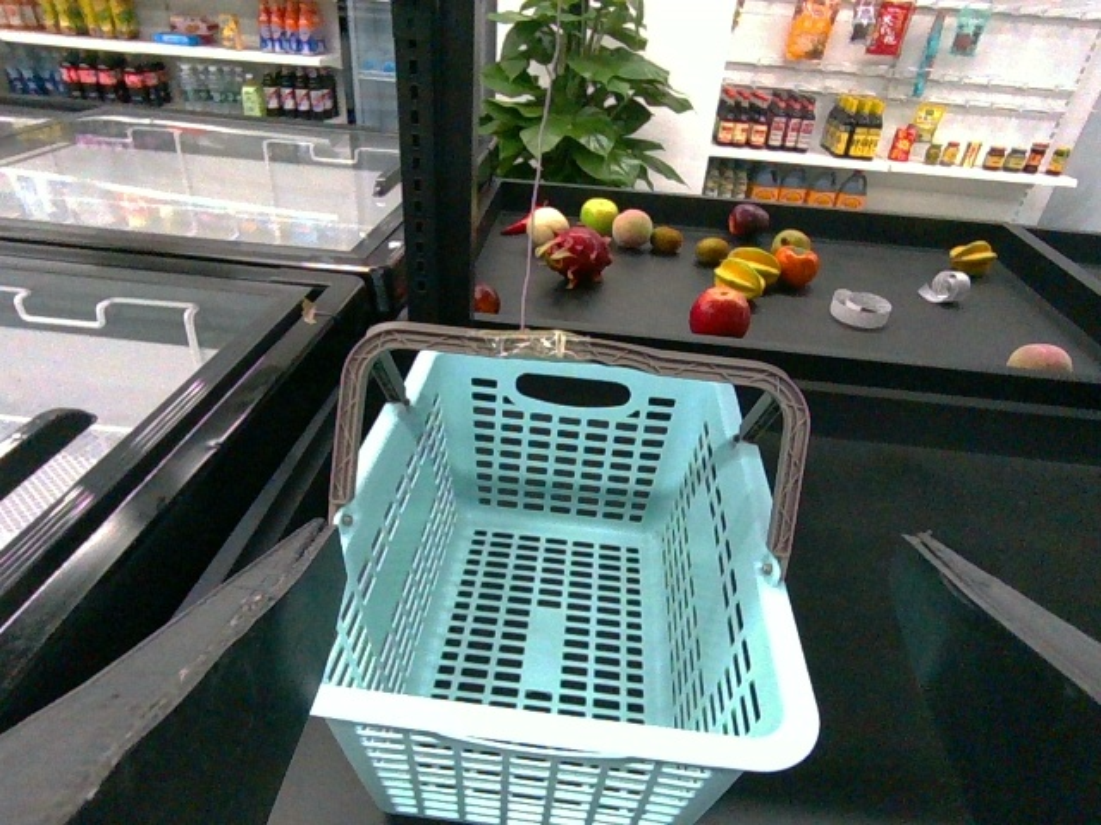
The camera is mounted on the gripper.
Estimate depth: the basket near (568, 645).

Roughly 61.7 cm.

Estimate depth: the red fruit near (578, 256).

Roughly 124.2 cm.

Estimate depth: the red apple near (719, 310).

Roughly 110.2 cm.

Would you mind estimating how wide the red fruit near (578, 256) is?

11.6 cm or so.

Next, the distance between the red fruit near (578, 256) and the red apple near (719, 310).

Somewhere around 28.7 cm.

